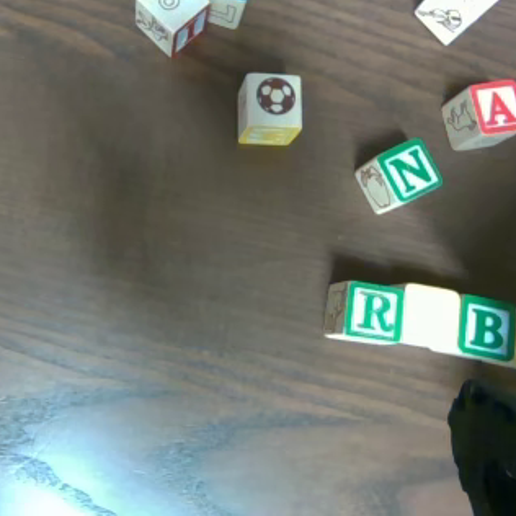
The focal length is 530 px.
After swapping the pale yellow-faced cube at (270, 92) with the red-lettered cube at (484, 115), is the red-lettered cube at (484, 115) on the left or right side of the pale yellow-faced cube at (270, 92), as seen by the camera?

left

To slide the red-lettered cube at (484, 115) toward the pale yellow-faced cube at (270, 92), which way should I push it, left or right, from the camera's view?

left

